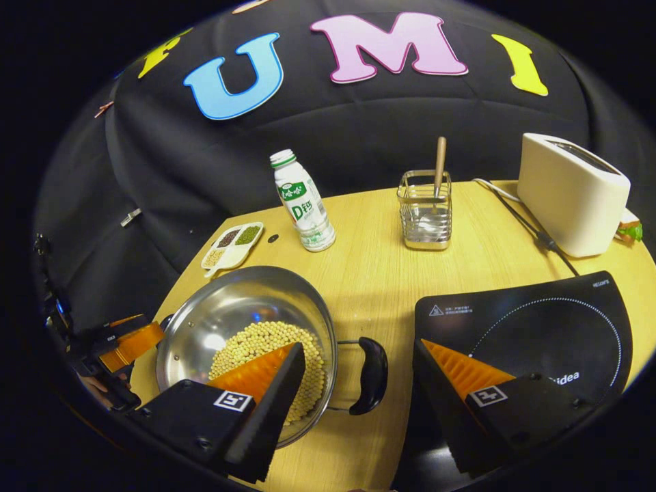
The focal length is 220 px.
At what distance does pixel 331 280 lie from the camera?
1.092ft

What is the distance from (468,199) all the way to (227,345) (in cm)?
52.3

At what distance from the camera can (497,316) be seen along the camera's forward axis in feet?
0.476

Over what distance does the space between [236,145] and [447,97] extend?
0.616 meters

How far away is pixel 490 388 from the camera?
2.12 inches

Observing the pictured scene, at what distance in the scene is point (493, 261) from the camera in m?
0.247

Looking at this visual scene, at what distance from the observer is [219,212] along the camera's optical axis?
748mm

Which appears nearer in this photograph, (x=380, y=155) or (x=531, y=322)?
(x=531, y=322)

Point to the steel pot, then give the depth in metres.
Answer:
(245,321), 0.270 metres

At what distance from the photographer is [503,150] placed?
426 mm

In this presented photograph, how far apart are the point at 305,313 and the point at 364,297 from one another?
0.091 metres

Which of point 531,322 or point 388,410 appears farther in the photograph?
point 388,410

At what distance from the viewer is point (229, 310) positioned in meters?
0.279

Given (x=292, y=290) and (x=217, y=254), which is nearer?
(x=292, y=290)

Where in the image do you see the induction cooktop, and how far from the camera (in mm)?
(532,329), 115 mm

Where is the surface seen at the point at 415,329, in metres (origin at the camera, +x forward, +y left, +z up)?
(0.174, -0.078, -0.087)

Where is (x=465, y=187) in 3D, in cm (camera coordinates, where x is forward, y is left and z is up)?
(41.1, -30.9, 15.6)

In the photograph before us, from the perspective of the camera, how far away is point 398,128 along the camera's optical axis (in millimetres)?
475

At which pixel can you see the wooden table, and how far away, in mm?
(368, 273), 318 mm

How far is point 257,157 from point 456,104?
0.588m
